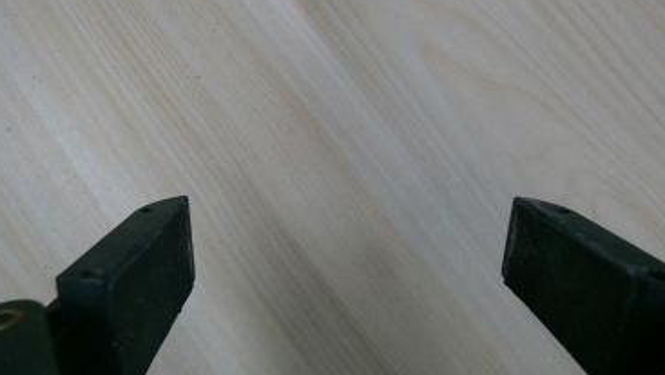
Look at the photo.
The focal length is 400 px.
(1) What depth would a depth sensor at the camera report for the spot at 412,314 (centimeters)?
Solution: About 13.8 cm.
(2) what is distance of the spot at 176,9 to the camera
(Unit: centimeters)
Solution: About 15.0 cm.
(3) Quick check: how far is the spot at 176,9 from the spot at 412,314 (centimeters)?
Solution: About 14.4 cm.
(4) Give me the depth of the spot at 604,15. (Unit: centimeters)
Solution: About 16.8 cm.
(5) In this picture, how far from the camera is the spot at 589,211 (centimeters)?
Solution: About 15.2 cm.
(6) The spot at 406,71 is how far from the spot at 236,124 (centimeters)?
Solution: About 6.8 cm.
